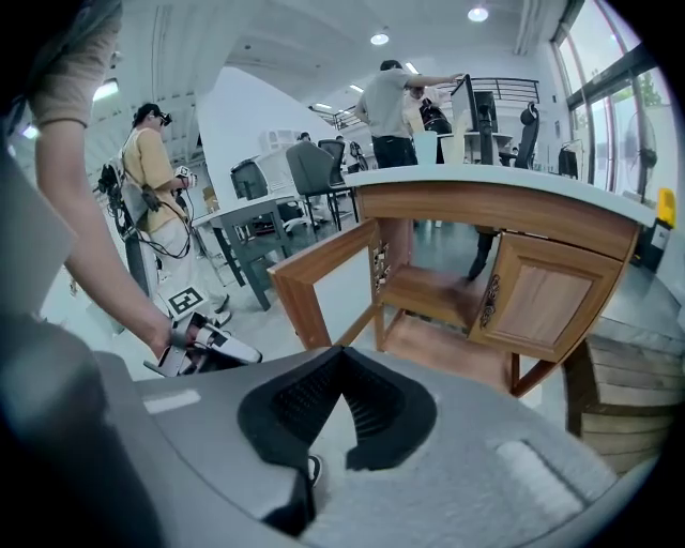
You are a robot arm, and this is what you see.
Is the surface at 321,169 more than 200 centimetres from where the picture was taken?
No.
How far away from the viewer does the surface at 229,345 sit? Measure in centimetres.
20.1 centimetres.
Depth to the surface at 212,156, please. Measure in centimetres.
163.3 centimetres.
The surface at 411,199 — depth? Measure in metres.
0.252 metres.
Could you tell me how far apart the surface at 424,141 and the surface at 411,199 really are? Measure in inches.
13.0 inches.
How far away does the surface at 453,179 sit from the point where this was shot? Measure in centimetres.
19.2 centimetres.
